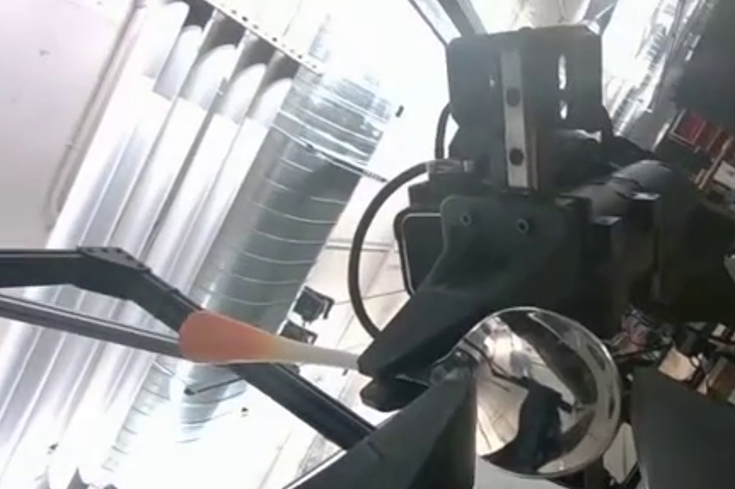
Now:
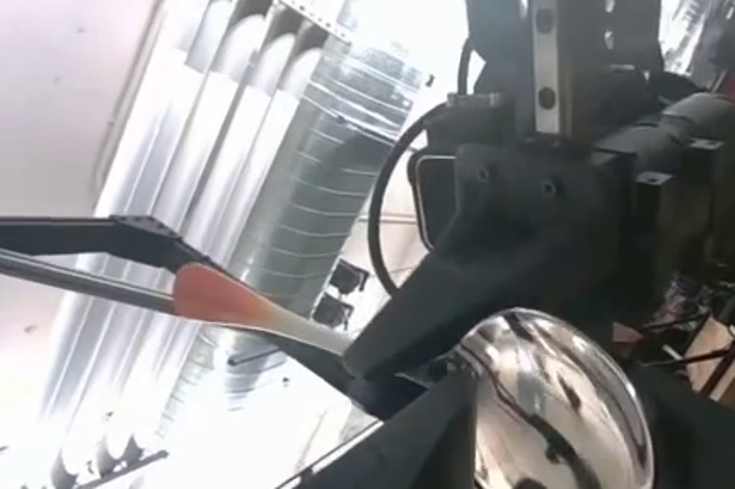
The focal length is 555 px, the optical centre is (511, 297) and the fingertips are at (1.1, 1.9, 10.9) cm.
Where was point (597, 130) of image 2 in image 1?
[559, 189]
